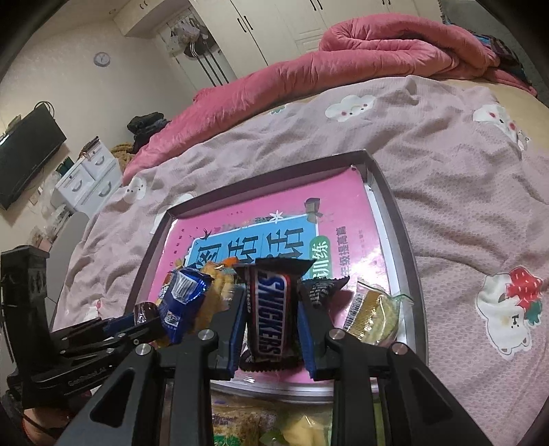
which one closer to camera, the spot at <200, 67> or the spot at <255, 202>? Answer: the spot at <255, 202>
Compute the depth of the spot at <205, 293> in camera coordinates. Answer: 15.5 cm
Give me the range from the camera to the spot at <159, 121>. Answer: 168.6 cm
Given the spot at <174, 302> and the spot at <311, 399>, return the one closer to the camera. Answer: the spot at <311, 399>
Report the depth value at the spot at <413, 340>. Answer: 10.3 cm
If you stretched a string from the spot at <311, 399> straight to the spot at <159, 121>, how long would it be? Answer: 237.5 cm
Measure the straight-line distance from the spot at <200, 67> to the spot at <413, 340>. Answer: 354.7 cm
